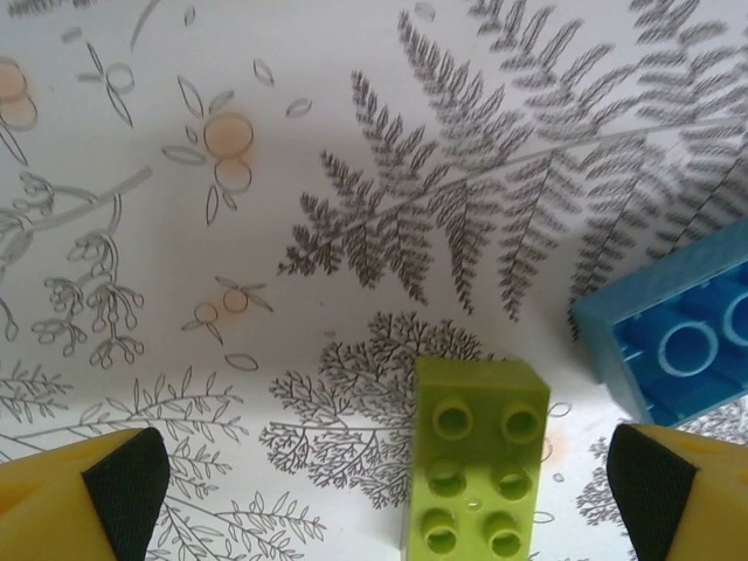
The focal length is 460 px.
- If the robot grabbed the lime brick @ (482, 408) when it meant to grab the blue lego @ (663, 330), did it err to the left or right?
- left
- Dragging the mouse pointer from the lime brick @ (482, 408) to the blue lego @ (663, 330) in this image, which way would it move, right or left?
- right
